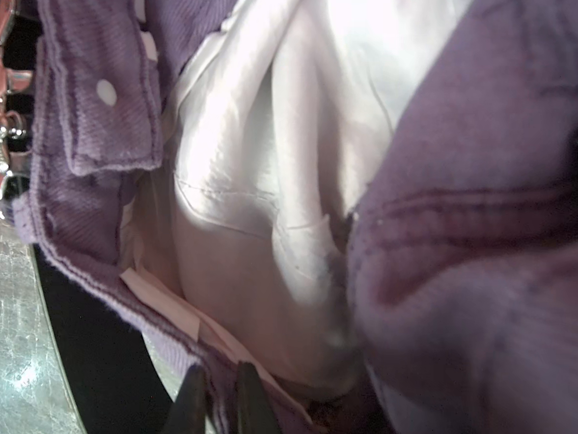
point (22,14) camera depth (cm) = 7.9
point (337,190) ↔ point (281,345) distance (cm) = 5.6
range to point (377,49) (cm) = 10.3
